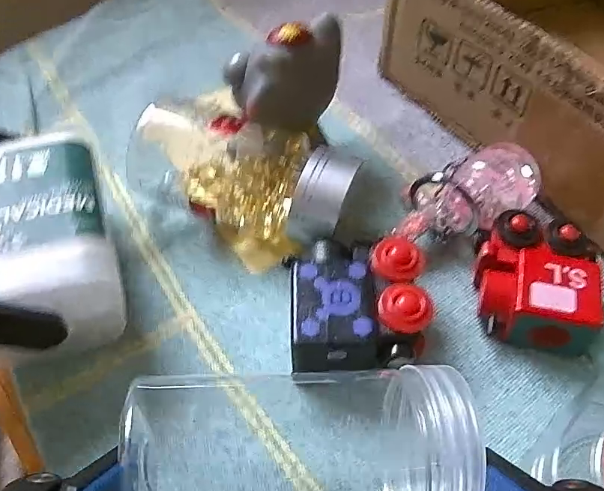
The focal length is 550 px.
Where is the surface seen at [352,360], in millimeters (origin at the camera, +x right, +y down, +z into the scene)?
(17, 38, 185)

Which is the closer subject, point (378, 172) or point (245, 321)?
point (245, 321)

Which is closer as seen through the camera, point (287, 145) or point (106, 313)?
point (106, 313)

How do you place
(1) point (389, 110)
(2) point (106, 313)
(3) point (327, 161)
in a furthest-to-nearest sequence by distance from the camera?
(1) point (389, 110) > (3) point (327, 161) > (2) point (106, 313)

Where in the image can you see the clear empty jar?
(298,459)

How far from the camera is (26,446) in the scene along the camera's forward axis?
0.576 feet

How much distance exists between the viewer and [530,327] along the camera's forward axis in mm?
199

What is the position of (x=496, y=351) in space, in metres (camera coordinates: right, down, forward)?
(0.078, 0.041, 0.211)

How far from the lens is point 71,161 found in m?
0.199

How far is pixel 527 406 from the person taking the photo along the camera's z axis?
0.197 m

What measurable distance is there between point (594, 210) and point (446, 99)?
95 mm

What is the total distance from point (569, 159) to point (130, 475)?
21.9cm

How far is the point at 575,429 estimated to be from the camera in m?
0.188

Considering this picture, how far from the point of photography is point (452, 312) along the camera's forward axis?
0.727 ft

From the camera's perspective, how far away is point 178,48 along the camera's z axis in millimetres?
331

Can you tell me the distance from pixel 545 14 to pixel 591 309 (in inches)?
10.78

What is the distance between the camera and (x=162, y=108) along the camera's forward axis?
232 millimetres

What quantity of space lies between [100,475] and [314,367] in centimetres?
9.5
